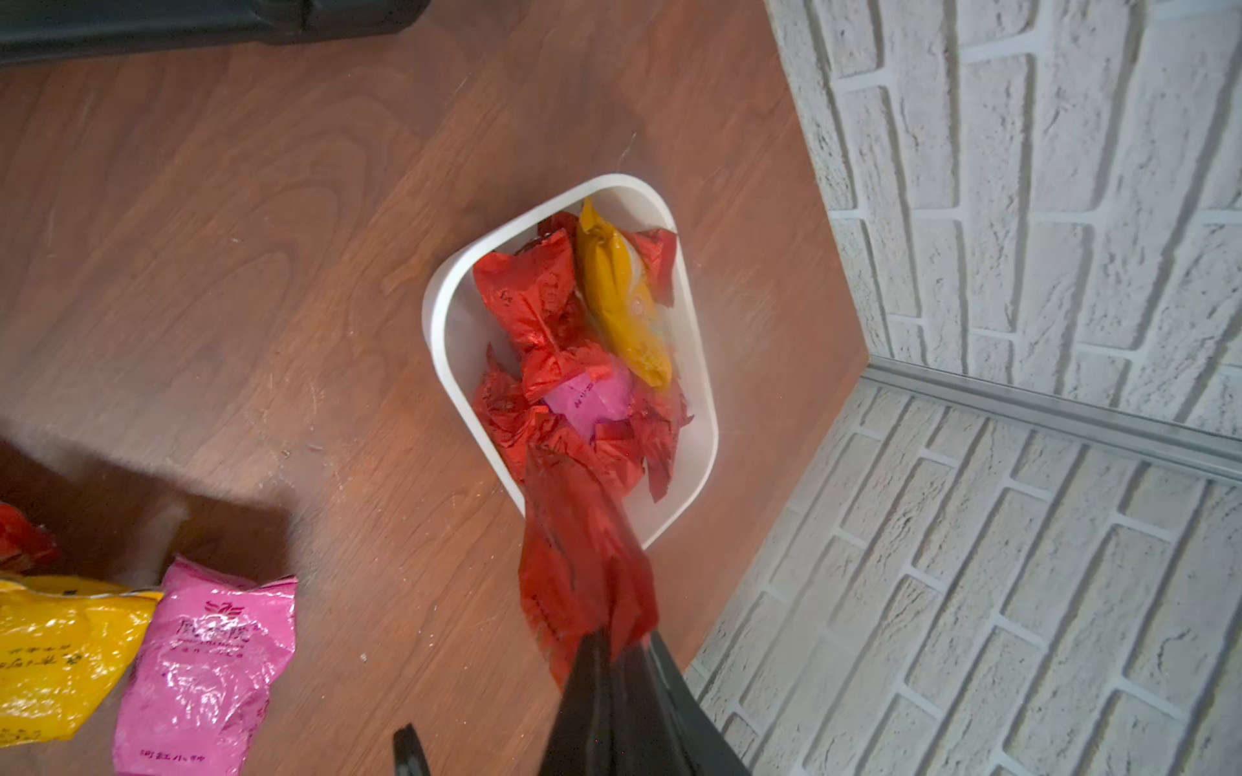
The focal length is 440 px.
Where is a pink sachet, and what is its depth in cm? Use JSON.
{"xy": [588, 399], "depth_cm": 29.5}
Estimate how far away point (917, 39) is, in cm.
33.2
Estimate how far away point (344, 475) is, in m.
0.266
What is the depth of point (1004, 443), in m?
0.566
